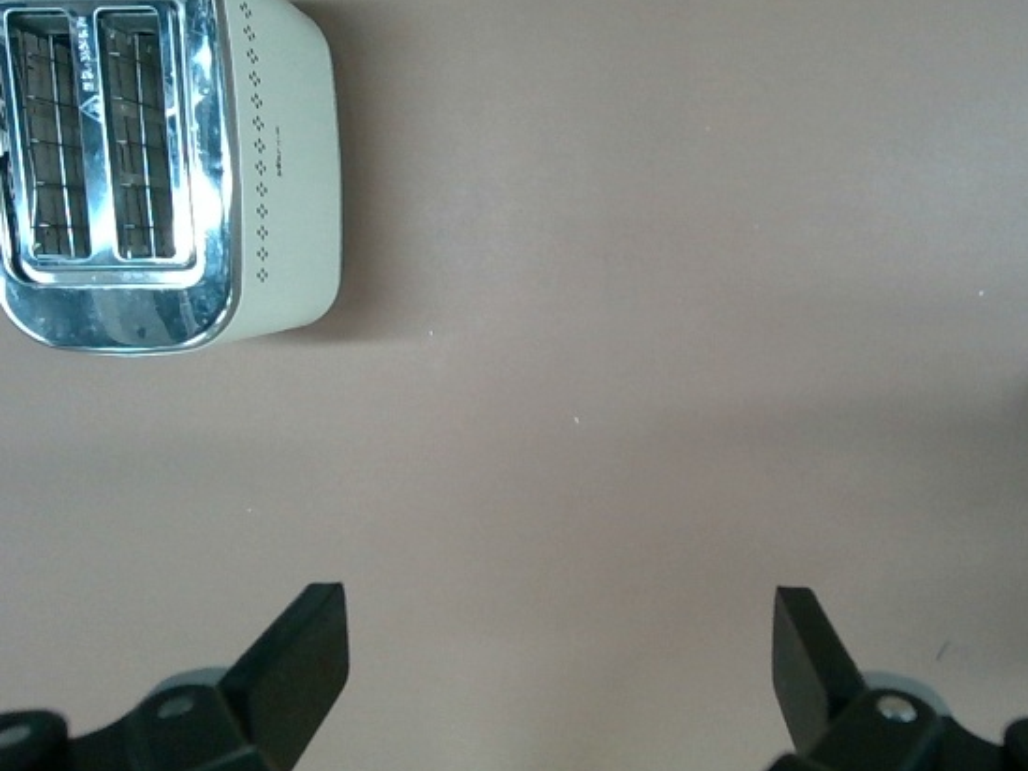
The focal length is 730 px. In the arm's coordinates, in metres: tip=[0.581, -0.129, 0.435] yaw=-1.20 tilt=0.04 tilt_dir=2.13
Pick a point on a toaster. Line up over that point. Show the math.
Toaster: pixel (173, 161)
Going straight down, the gripper lands at: (616, 380)
Error right in the image ≈ -0.250 m
Error up in the image ≈ 0.154 m
Image right, in the arm's axes = (cos(yaw), sin(yaw)) = (cos(-1.20), sin(-1.20)) = (0.362, -0.932)
Image up, in the arm's axes = (-sin(yaw), cos(yaw)) = (0.932, 0.362)
Move = error right * image right + error up * image up = -0.250 * (0.362, -0.932) + 0.154 * (0.932, 0.362) = (0.053, 0.289) m
New position = tip + move = (0.581, -0.129) + (0.053, 0.289) = (0.634, 0.160) m
Length of the move = sqrt(0.053^2 + 0.289^2) = 0.294 m
Lined up before the move (within 0.02 m)? 0.294 >= 0.02, so no
